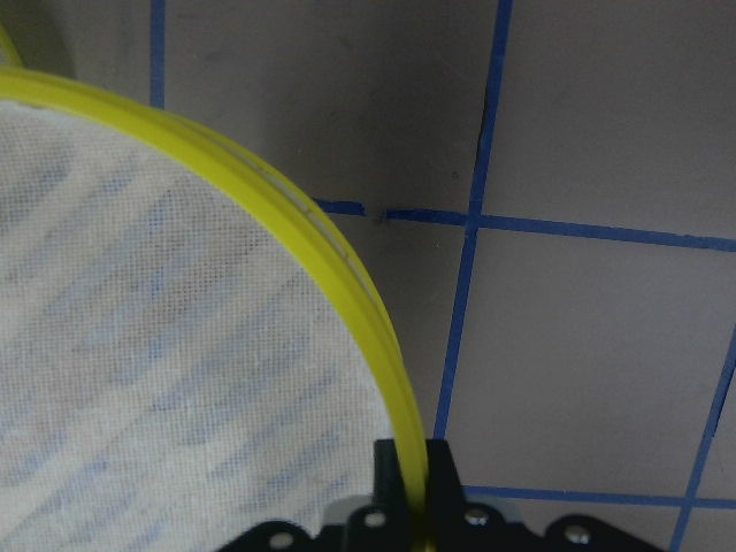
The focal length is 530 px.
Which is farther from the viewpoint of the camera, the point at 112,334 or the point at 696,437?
the point at 696,437

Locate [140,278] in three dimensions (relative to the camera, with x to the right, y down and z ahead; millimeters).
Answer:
(-67, 2, 153)

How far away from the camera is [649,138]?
39.4 centimetres

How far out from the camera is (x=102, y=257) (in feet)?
0.50

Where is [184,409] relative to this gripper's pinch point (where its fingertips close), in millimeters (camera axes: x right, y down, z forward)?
(-69, -18, 1)

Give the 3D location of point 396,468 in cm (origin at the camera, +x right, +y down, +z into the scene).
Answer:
(0.5, 5.1, 13.8)

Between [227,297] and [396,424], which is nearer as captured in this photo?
[396,424]

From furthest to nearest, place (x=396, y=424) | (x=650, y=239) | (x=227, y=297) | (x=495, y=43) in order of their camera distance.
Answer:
(x=650, y=239), (x=495, y=43), (x=227, y=297), (x=396, y=424)

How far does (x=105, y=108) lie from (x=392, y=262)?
1.033 feet

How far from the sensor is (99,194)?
5.73 inches

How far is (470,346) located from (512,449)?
10.4 cm

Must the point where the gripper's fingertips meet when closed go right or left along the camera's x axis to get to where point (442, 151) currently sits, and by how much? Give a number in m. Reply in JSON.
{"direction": "right", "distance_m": 0.038}

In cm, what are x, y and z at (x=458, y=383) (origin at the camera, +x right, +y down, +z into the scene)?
(6.9, 9.2, 44.0)

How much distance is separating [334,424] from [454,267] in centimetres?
27.4

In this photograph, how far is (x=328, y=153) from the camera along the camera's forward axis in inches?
15.26

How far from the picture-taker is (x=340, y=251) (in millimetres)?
122

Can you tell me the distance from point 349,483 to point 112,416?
0.07 m

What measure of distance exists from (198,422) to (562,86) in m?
0.34

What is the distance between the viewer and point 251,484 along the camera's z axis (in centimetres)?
16.2

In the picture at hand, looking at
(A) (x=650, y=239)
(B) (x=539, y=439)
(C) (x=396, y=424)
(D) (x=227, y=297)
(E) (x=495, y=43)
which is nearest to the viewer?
(C) (x=396, y=424)

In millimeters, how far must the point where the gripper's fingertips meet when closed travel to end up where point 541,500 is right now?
372

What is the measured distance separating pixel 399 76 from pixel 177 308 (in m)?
0.28

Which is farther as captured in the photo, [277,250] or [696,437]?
[696,437]

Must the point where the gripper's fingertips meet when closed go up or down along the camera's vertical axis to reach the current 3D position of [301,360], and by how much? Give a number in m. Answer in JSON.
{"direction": "up", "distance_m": 0.035}

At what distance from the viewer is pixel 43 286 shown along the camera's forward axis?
0.15m

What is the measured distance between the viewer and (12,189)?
5.66 inches

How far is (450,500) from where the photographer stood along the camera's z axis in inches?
4.82
